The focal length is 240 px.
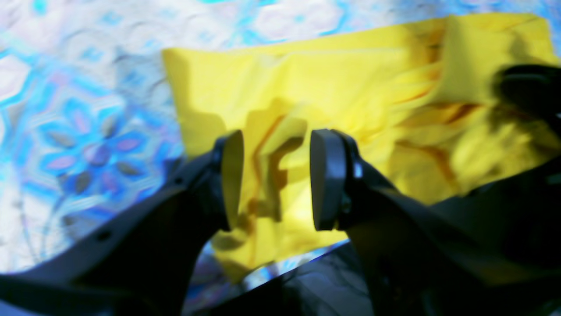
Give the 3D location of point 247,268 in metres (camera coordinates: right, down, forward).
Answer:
(-0.032, 0.092, 0.203)

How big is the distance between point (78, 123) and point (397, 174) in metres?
0.267

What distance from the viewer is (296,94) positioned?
0.597 feet

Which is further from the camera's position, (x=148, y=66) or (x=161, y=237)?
(x=148, y=66)

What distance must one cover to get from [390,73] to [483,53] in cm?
12.8

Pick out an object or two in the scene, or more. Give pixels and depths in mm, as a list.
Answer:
- pale yellow-orange cloth T-shirt [333, 87]: 185 mm

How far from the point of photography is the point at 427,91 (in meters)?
0.221

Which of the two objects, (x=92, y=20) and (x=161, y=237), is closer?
(x=161, y=237)

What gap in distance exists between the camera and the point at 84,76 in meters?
0.153

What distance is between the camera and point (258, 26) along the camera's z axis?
186 mm

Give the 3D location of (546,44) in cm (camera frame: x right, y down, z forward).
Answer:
(29.5, -13.0, 26.1)

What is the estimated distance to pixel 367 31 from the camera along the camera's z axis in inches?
8.61

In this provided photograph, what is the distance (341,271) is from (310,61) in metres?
0.192

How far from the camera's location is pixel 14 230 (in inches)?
5.93

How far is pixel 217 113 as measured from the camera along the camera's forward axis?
0.178 m

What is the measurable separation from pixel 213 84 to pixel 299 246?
15.3 cm

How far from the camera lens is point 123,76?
16.0cm
